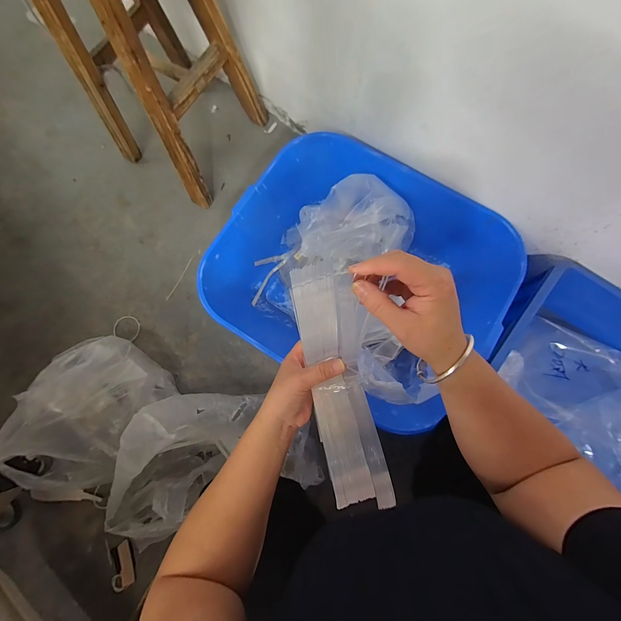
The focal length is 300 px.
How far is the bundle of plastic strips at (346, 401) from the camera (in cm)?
32.2
